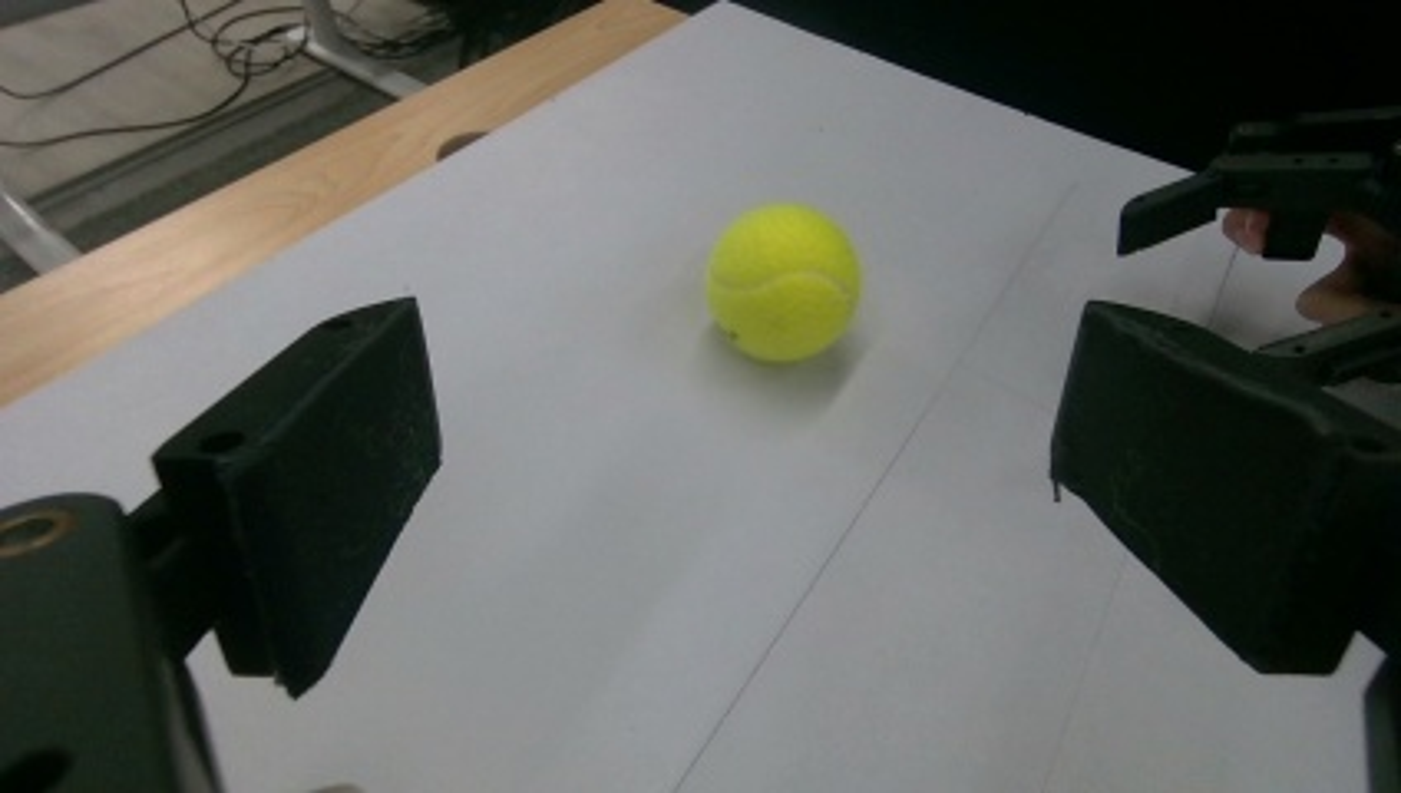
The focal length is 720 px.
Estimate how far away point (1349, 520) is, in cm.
6.1
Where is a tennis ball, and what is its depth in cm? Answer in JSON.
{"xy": [784, 269], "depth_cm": 28.2}
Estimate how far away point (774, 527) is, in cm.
27.4
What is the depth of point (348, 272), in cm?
34.7
